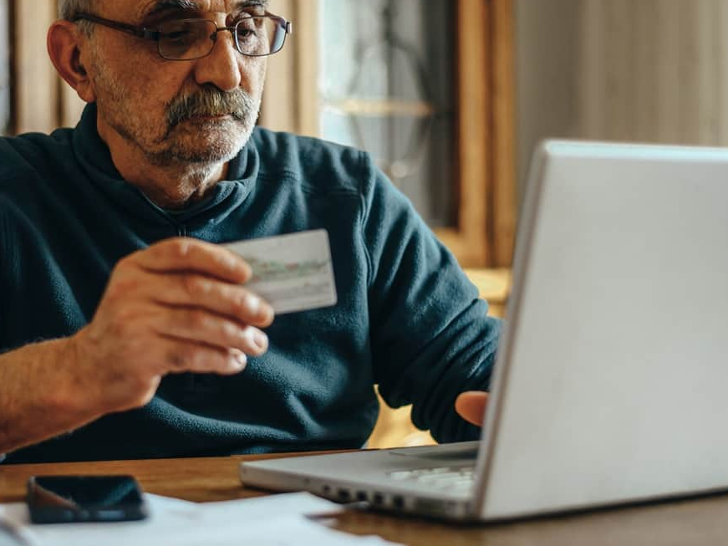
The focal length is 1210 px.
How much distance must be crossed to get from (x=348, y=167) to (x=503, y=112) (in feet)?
4.62

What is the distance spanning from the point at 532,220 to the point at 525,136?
2.72m

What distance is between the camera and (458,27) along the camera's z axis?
3029mm

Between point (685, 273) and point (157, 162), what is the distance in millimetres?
872

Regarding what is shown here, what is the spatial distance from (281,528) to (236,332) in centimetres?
16

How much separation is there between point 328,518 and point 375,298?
0.81 meters

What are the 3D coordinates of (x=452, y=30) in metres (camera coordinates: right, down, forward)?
(0.22, -0.61, 3.05)

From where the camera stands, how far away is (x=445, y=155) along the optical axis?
3.06 m

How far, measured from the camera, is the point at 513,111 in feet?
10.4

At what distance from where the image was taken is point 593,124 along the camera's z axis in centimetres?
323

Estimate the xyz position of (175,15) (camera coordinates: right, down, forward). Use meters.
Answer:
(-0.25, -0.34, 1.57)

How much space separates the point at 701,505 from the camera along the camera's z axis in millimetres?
943

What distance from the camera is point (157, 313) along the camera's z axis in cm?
91

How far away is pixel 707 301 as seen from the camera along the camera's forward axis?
0.88 m

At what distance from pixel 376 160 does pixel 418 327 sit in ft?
4.52

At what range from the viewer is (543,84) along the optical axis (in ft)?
11.2

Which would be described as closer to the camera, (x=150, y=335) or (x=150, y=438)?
(x=150, y=335)

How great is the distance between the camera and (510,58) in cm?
306

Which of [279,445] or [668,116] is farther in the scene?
[668,116]

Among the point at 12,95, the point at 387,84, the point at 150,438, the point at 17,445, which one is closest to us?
the point at 17,445

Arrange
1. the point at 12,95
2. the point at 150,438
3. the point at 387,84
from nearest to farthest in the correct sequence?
the point at 150,438, the point at 12,95, the point at 387,84

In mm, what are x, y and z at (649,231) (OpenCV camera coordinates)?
(188, -28, 820)

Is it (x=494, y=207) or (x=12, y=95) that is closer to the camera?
(x=12, y=95)
